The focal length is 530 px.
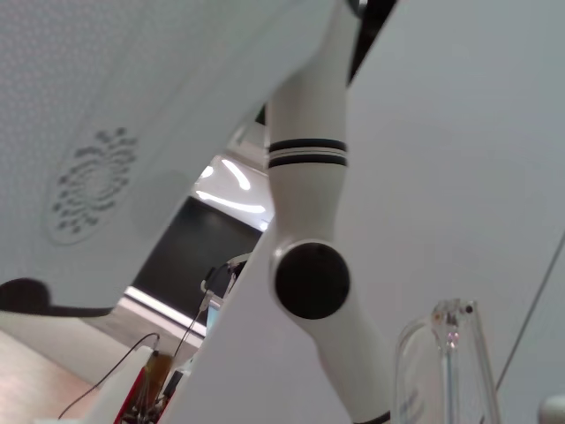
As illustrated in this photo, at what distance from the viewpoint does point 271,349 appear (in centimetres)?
78.4

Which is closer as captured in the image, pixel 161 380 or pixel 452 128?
pixel 452 128

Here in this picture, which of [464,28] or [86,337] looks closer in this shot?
[464,28]

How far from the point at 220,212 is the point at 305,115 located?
12.311 ft

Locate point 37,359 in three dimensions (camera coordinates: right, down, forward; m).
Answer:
(-1.453, 0.840, 3.127)

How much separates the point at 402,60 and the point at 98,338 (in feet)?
11.19

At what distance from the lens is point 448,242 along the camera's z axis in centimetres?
78.5

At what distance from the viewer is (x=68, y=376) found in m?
3.07

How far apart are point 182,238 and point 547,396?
3.60m

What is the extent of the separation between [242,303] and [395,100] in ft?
1.32

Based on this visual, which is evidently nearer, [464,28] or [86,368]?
[464,28]

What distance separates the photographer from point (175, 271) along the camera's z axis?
4060 millimetres

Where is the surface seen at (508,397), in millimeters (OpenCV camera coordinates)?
(292, 244, 717)

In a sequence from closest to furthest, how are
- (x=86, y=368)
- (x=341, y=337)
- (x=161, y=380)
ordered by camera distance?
(x=341, y=337)
(x=161, y=380)
(x=86, y=368)

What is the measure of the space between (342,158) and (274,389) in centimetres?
46.7

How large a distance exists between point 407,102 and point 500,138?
152 millimetres

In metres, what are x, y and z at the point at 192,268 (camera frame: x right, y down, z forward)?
(-0.719, 0.414, 4.027)

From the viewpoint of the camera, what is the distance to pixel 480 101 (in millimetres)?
840

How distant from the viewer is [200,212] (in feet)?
13.61

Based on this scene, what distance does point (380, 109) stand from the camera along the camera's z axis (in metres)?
0.86

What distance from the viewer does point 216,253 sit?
4.02 metres

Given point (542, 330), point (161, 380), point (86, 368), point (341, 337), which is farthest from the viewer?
point (86, 368)

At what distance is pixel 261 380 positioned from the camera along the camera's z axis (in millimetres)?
775
